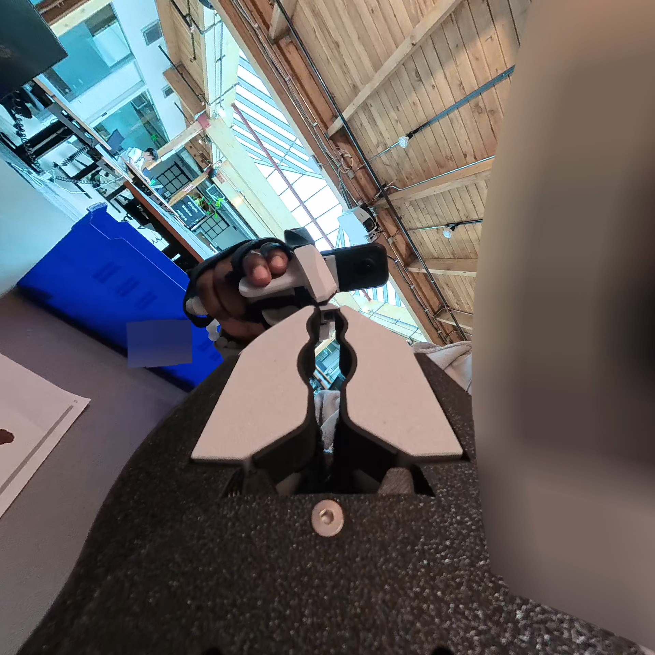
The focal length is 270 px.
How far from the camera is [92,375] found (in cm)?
27.2

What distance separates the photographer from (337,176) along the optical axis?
4205 millimetres

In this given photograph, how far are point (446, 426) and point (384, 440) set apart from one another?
1.7 cm

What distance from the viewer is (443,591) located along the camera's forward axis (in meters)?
0.041

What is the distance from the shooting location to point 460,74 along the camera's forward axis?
7.967 ft

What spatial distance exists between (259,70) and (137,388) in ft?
15.393

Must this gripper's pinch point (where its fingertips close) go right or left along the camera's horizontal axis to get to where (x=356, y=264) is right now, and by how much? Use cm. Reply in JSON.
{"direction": "right", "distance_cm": 2.9}

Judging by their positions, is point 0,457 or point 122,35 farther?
point 122,35

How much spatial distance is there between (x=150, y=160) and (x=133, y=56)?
1.497 meters

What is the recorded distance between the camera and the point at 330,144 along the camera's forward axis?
4.063 metres

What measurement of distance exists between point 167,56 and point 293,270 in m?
7.392

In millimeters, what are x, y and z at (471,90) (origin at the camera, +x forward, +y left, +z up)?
(2453, -1284, 2112)

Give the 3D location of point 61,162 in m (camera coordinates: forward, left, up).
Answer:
(3.287, 3.180, 1.977)

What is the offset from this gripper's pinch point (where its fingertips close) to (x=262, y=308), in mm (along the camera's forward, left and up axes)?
(67, 50, 6)

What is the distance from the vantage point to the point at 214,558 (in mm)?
45

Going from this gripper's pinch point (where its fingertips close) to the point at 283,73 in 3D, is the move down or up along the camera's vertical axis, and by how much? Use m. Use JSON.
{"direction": "up", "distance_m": 3.190}

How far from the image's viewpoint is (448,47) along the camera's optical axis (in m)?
2.343

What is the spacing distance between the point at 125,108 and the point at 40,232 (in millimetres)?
6663

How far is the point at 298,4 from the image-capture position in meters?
3.088

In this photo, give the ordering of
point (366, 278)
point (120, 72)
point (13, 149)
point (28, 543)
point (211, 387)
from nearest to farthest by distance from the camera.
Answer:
point (211, 387) < point (28, 543) < point (366, 278) < point (13, 149) < point (120, 72)

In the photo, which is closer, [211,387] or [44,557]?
[211,387]

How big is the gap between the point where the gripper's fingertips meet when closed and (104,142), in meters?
4.411

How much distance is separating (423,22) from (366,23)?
3.069ft

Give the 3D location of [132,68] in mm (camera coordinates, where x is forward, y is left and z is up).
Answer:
(4602, 3271, 4345)

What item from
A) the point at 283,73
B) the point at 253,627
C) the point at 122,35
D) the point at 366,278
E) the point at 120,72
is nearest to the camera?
the point at 253,627

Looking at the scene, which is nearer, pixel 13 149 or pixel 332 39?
pixel 13 149

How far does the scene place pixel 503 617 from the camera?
3.9 cm
